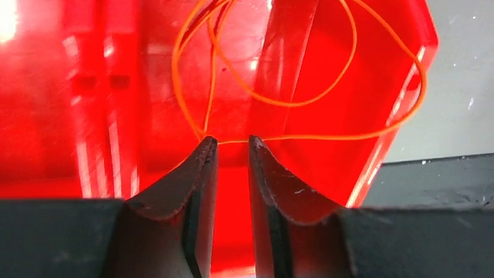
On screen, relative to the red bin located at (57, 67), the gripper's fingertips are lower.
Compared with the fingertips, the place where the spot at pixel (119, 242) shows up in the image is lower.
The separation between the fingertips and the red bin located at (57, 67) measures 10.0 centimetres.
